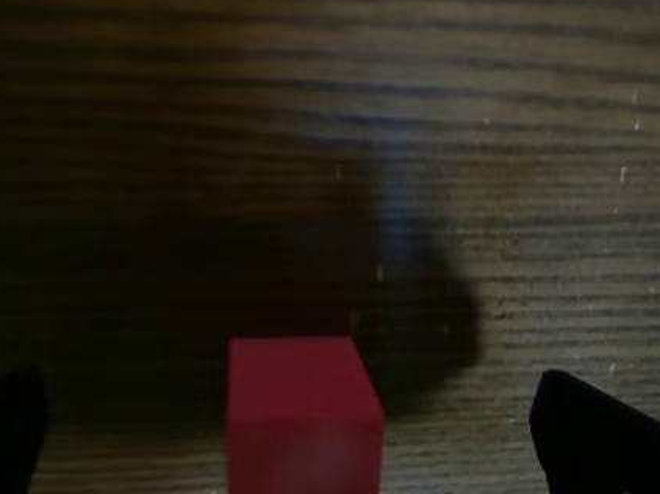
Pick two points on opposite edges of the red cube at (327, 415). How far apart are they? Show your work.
Actual size ≈ 2.4 cm
Edges: (227, 415), (382, 415)
Size in pixels = 382 - 227 = 155 px
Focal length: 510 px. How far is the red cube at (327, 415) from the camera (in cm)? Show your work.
Depth = focal length × actual size / size in pixels = 510 × 2.4 / 155 = 7.9 cm
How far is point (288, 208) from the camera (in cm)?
10.0
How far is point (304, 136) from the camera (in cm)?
9.8
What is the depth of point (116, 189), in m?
0.097
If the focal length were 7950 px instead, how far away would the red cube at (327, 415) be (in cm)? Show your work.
Depth = focal length × actual size / size in pixels = 7950 × 2.4 / 155 = 123.1 cm
